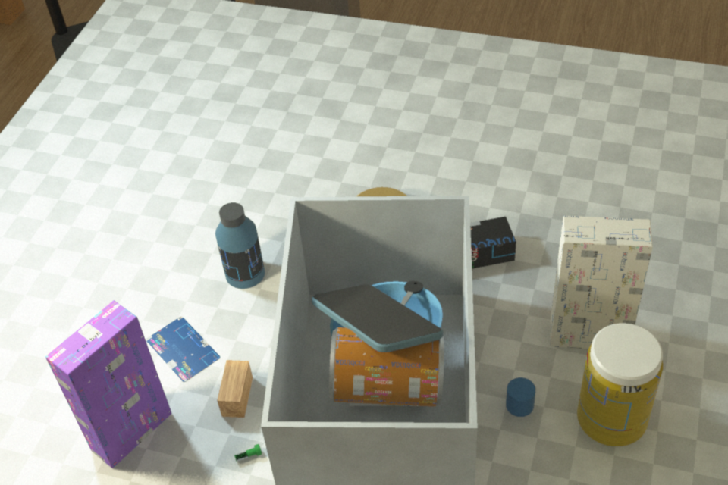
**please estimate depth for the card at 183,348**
~122.5 cm

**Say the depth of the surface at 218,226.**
~123.3 cm

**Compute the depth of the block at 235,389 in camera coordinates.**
~114.3 cm

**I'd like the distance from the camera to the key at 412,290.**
~112.3 cm

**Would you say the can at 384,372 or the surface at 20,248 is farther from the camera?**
The surface at 20,248

